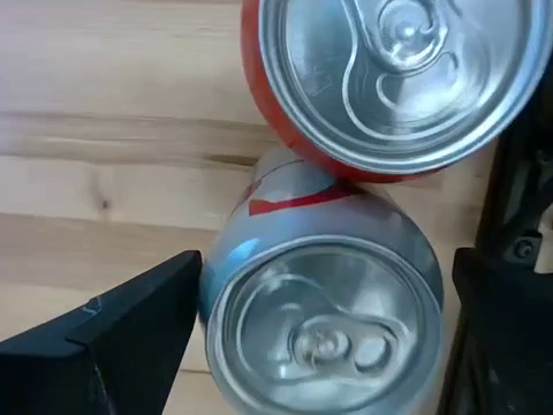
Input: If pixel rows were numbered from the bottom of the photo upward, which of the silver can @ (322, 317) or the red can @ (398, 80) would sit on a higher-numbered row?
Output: The red can.
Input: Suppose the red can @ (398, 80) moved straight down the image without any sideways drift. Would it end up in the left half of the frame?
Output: No.
